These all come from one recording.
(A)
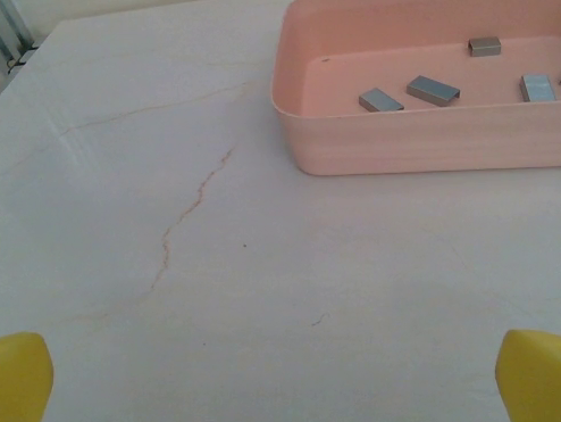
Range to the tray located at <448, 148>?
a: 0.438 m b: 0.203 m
b: 0.203 m
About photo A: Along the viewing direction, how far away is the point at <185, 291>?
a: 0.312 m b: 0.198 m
b: 0.198 m
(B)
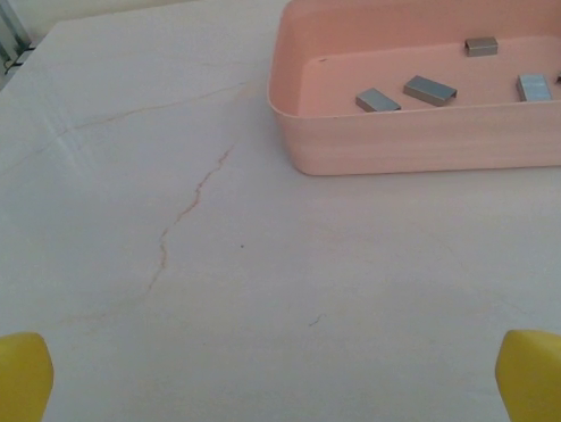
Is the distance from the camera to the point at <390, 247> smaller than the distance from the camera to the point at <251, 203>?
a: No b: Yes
b: Yes
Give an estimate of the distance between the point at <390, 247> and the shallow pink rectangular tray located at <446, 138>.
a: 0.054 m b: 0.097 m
a: 0.054 m
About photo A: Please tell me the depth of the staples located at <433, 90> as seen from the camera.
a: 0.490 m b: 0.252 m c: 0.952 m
b: 0.252 m
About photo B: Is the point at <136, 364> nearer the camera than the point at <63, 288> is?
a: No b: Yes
b: Yes
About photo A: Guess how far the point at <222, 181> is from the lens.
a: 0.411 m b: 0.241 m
b: 0.241 m
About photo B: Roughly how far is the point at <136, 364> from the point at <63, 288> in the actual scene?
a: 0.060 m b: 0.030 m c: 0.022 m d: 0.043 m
a: 0.060 m
